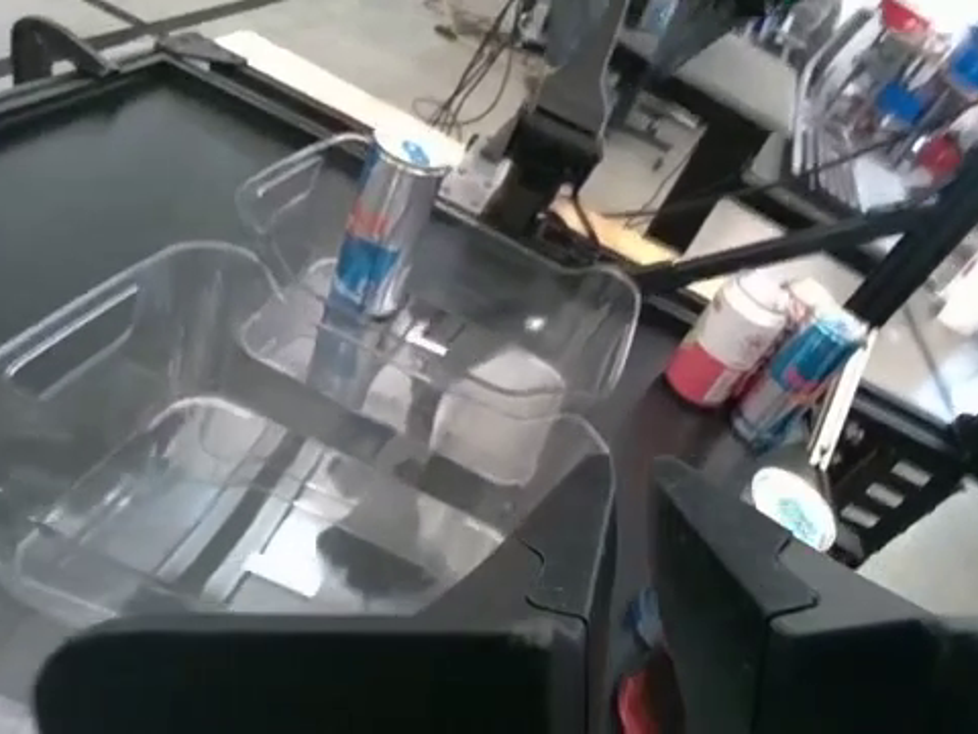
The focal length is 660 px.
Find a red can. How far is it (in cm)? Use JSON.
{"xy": [748, 317], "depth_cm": 55.0}
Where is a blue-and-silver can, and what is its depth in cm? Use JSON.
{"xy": [811, 357], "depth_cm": 55.4}
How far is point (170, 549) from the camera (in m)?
0.324
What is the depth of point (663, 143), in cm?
344.9
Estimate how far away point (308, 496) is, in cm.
37.8
